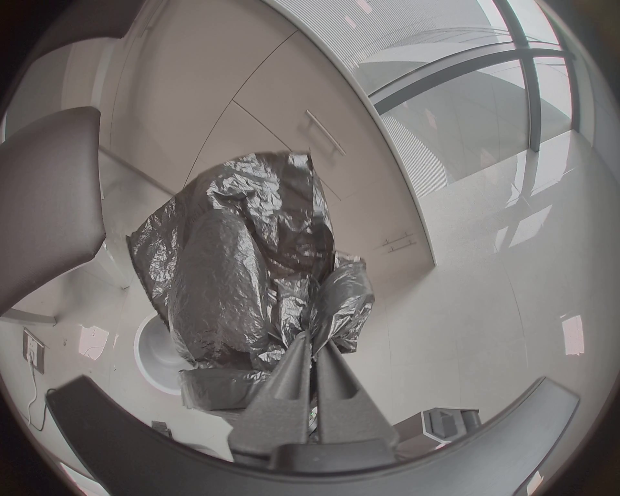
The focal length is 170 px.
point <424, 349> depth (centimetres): 74.5
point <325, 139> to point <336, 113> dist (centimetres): 7.4
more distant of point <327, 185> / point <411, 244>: point <411, 244>
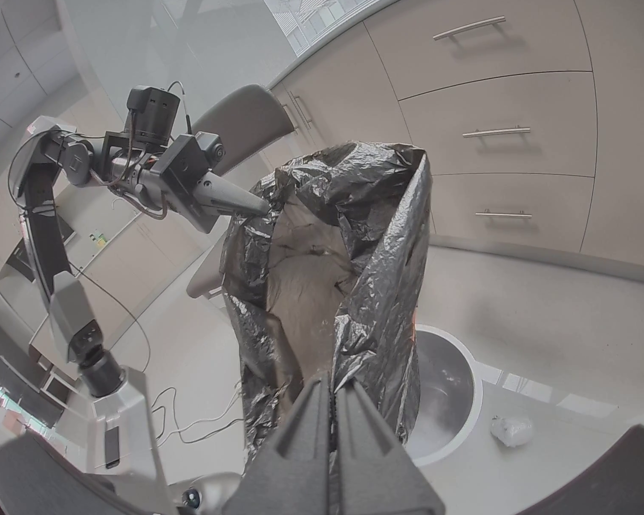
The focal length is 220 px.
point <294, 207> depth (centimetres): 17.8
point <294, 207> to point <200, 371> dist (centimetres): 107.5
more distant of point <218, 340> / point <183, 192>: point <218, 340>
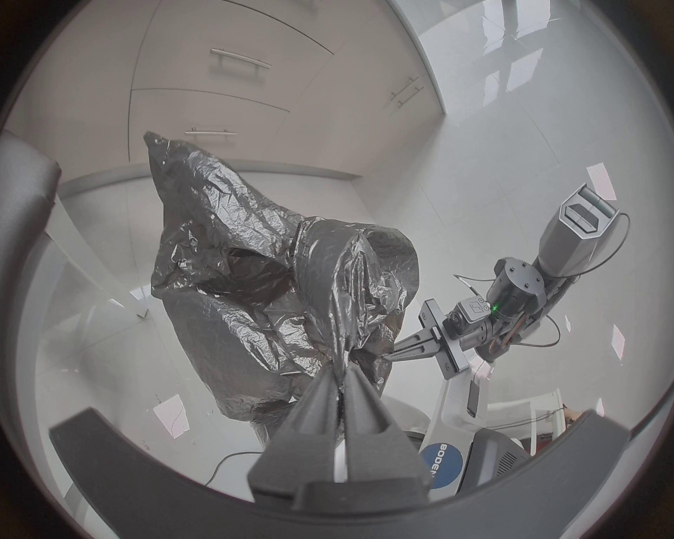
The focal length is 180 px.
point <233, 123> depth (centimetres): 39.4
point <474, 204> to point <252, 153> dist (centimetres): 109.8
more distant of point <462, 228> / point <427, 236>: point <427, 236>
